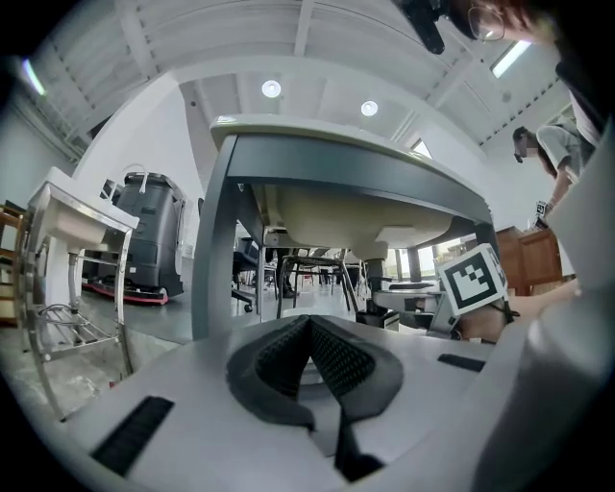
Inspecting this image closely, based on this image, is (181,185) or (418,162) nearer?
(418,162)

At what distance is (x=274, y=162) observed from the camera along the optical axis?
15.1 centimetres

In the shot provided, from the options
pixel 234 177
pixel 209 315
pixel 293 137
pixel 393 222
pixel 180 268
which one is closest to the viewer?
pixel 209 315

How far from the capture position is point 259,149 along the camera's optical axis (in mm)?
152

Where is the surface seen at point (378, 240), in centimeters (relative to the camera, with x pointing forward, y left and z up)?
(30.9, -16.3, 1.1)

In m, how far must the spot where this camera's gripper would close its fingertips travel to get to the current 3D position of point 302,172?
0.143

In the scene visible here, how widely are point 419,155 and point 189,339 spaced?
88.9 centimetres

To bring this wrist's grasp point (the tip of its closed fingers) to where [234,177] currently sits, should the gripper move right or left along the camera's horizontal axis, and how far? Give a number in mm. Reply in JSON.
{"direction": "left", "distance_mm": 85}

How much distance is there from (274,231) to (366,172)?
399 millimetres

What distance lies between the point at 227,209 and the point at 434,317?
0.288 m

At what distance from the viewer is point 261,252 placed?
0.455 m

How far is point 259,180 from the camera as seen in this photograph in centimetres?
14.8

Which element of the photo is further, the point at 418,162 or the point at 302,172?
the point at 418,162

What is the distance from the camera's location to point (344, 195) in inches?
7.86

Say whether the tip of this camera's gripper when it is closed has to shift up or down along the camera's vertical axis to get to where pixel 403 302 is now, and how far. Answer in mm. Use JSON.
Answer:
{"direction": "down", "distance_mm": 33}

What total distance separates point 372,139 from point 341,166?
82 millimetres

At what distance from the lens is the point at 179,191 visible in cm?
101.8

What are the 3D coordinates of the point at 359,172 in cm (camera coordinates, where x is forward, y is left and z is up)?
(16.8, -6.8, 9.3)

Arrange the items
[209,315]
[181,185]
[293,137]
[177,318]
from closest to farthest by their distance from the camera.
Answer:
[209,315], [293,137], [177,318], [181,185]

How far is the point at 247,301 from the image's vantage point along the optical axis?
3.397 ft

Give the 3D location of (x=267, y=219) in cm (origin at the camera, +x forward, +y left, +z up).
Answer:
(43.1, 11.7, 8.0)

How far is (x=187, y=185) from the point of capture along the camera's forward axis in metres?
2.566

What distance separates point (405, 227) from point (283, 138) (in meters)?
0.276

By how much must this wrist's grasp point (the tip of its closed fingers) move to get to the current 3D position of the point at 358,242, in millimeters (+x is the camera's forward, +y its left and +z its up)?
(235, -122, 61)

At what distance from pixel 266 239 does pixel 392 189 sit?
0.405m

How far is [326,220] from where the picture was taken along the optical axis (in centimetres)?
25.9
